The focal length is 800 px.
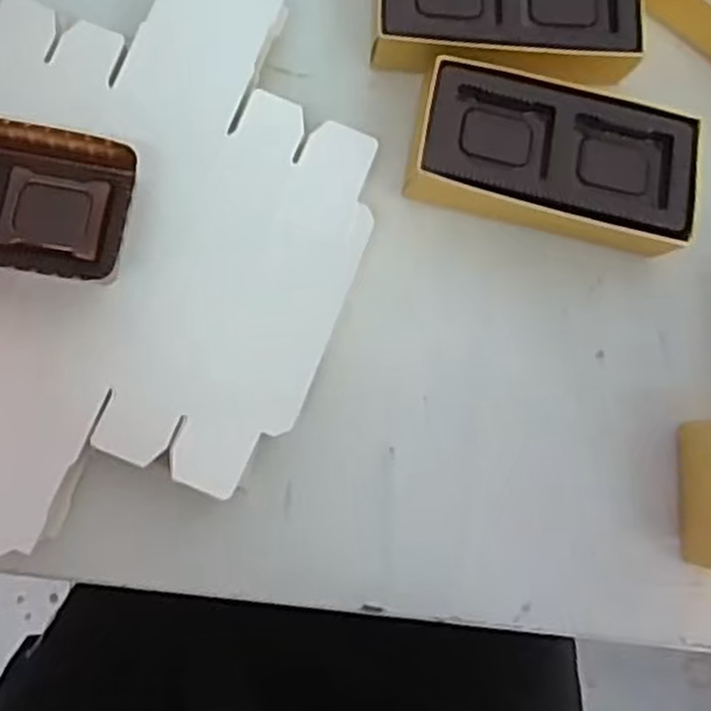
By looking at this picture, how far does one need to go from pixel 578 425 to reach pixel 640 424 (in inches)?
1.04

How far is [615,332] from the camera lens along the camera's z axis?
1.161ft

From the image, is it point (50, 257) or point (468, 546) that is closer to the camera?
point (50, 257)

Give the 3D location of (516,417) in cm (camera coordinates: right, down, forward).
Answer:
(6.6, 2.4, 34.7)

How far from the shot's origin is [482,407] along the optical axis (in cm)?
34.6

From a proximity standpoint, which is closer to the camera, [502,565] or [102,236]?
[102,236]

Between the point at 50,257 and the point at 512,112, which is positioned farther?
the point at 512,112

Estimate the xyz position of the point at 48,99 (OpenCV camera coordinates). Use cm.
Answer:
(-12.9, -10.7, 31.3)

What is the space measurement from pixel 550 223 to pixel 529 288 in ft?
0.098

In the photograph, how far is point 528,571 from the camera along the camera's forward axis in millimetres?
340

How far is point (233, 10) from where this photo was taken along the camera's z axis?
1.036ft

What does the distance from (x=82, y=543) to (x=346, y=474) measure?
0.106 meters

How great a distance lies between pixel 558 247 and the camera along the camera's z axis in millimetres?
356

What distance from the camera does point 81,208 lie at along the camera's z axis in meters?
0.301

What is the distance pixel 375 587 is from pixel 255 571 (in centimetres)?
4.7

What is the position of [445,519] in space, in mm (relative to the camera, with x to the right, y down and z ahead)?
(35, 64, 338)

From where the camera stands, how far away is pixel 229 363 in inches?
12.23

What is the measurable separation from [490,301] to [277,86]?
135 mm

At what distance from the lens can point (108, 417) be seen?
0.996 feet

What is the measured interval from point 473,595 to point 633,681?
33.64 inches

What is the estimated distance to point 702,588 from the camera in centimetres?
34.9
